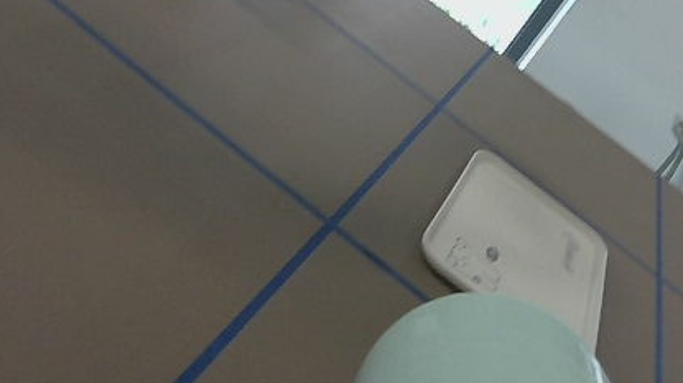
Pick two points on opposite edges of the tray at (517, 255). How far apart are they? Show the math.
True span: about 23.4 cm
Edges: (442, 201), (601, 301)
Span in pixels = sqrt((601 - 442)^2 + (301 - 201)^2) = 188 px
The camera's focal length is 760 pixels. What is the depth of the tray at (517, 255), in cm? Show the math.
Distance from the camera = focal length * true span / span in pixels = 760 * 23.4 / 188 = 94.6 cm
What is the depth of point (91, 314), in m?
0.511
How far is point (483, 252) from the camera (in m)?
0.862
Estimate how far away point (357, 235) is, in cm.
75.3
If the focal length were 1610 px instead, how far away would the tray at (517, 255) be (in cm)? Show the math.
Distance from the camera = focal length * true span / span in pixels = 1610 * 23.4 / 188 = 200.4 cm
